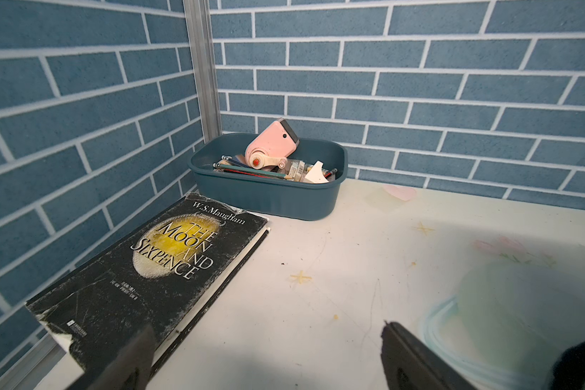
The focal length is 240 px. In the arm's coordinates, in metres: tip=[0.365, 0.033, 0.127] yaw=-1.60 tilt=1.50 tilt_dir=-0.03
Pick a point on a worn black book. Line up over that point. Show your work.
Worn black book: at (140, 277)
Spot straight below the gripper: below the picture
Gap right in the picture ≈ -0.131 m
Gap up in the picture ≈ 0.115 m
Picture right, in the arm's axes = (cos(yaw), sin(yaw)) = (cos(-1.60), sin(-1.60)) = (-0.029, -1.000)
Picture up, in the arm's axes = (-sin(yaw), cos(yaw)) = (1.000, -0.029)
Move = gap right × picture right + gap up × picture up = -0.131 × (-0.029, -1.000) + 0.115 × (1.000, -0.029) = (0.119, 0.128) m
New position = tip + move = (0.365, 0.033) + (0.119, 0.128) = (0.484, 0.161) m
Length of the move = √(0.119² + 0.128²) = 0.175 m
Lined up to begin with (within 0.02 m)? 0.175 ≥ 0.02, so no
